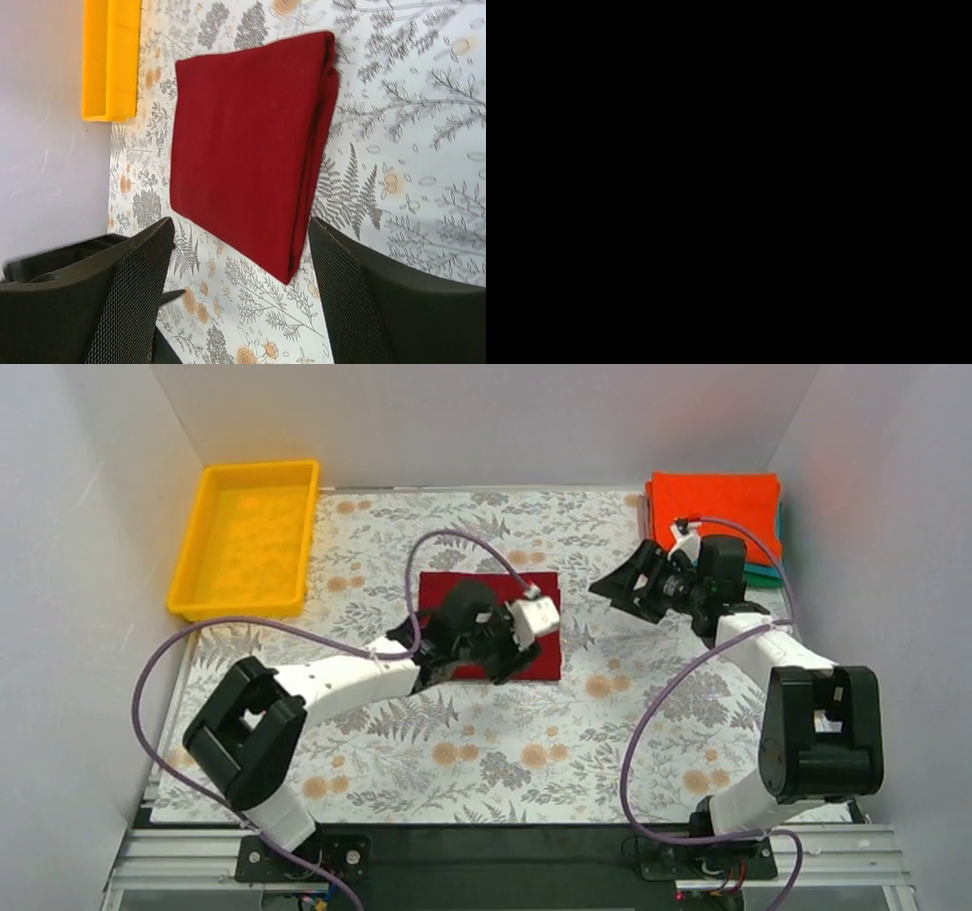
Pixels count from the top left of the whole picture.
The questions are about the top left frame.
the crimson t-shirt at pixel 243,129 depth value:
0.318 m
